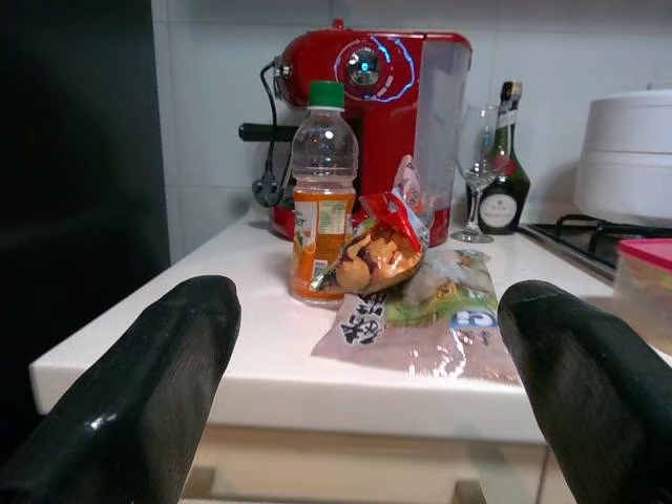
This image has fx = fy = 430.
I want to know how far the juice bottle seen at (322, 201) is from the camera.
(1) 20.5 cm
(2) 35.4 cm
(2) 35.4 cm
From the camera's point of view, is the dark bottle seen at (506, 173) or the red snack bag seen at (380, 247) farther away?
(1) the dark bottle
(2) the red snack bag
(1) the dark bottle
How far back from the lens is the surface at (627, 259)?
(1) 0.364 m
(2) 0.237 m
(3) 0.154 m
(1) 0.364 m
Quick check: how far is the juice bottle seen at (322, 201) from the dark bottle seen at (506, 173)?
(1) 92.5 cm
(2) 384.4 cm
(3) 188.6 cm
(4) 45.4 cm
(4) 45.4 cm
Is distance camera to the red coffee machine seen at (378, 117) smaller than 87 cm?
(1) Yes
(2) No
(1) Yes
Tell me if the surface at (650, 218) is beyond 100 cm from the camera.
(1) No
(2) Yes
(1) No
